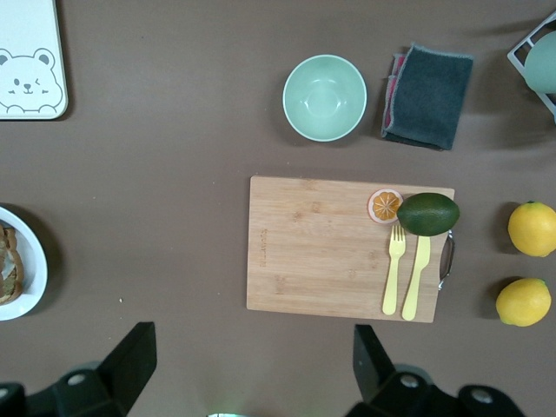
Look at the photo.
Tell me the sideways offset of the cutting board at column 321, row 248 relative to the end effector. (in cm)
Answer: Right: 8.5 cm
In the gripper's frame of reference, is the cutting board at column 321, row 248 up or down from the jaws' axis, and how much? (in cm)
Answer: Down: 5.1 cm
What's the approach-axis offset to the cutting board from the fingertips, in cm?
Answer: About 39.9 cm
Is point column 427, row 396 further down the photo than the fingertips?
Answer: Yes
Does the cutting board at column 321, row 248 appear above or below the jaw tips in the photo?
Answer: Above
